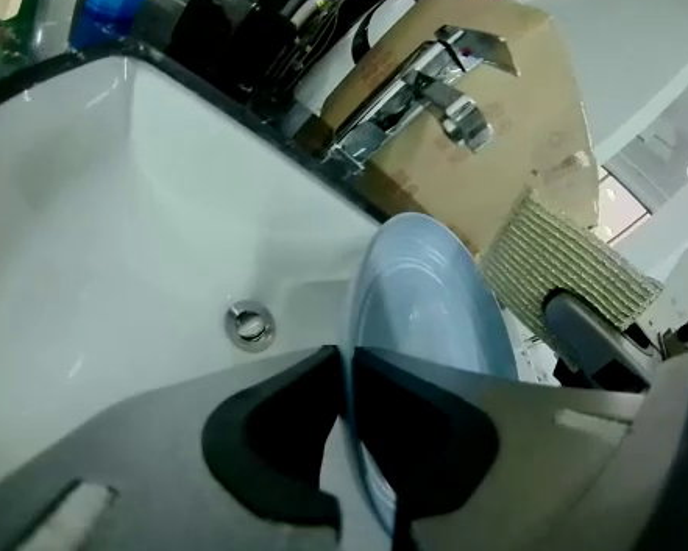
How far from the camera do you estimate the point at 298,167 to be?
0.195 m

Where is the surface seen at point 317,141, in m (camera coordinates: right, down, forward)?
(-0.026, -0.132, 0.207)

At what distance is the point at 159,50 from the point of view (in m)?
0.096

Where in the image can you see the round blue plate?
[436, 309]

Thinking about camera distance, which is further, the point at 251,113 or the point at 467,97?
the point at 251,113

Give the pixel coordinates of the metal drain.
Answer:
[248,325]

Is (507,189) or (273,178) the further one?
(507,189)

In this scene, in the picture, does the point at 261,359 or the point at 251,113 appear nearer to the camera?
the point at 251,113

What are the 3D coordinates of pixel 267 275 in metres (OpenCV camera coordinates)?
(-0.089, 0.001, 0.268)

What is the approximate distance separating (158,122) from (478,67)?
1.120 ft

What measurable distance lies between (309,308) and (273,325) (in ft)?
0.167

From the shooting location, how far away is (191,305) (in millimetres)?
213

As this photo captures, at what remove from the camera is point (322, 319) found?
30.7 cm

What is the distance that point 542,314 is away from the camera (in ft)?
0.464

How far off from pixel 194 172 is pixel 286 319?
190mm

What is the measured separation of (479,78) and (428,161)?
0.132 m

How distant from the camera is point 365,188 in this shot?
0.241 metres

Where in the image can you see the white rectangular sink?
[69, 247]

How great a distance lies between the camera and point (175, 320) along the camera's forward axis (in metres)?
0.198

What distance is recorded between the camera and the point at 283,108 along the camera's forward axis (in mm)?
187
